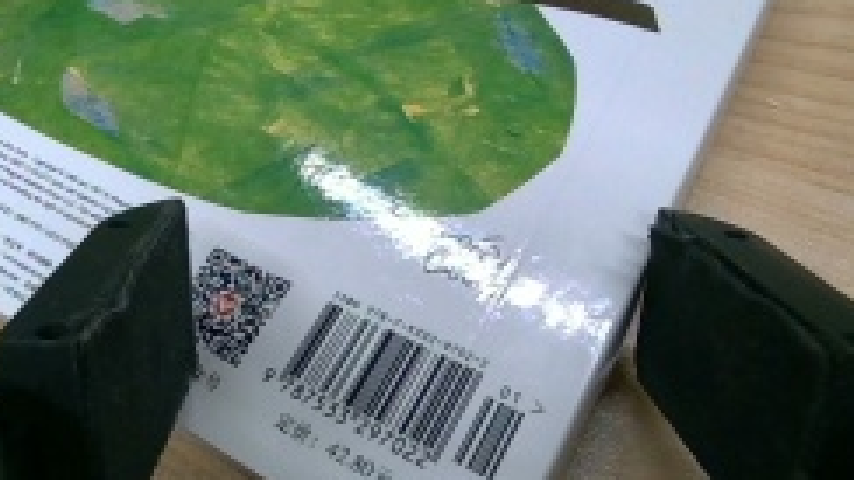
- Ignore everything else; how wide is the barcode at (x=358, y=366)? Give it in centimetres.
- 1.0 cm.
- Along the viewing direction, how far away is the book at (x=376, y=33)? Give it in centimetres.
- 12.2 cm.
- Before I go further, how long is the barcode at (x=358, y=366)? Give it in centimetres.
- 2.1 cm.
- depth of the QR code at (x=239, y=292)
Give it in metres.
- 0.098 m.
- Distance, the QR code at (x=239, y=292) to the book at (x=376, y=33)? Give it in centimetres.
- 5.0 cm.
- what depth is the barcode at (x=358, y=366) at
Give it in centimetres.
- 9.1 cm.
